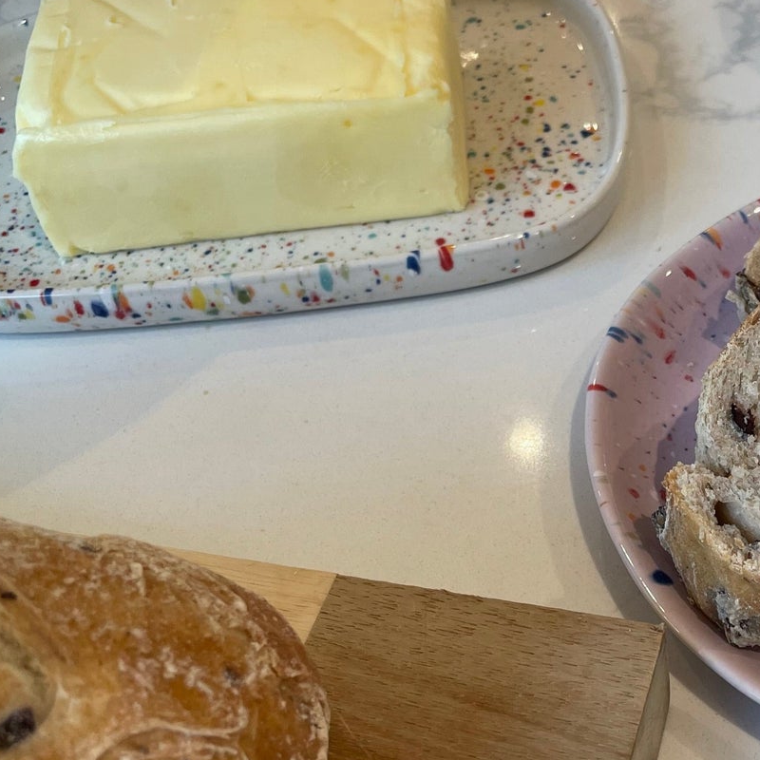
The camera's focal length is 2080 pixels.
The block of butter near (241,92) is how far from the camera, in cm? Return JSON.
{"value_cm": 48.5}

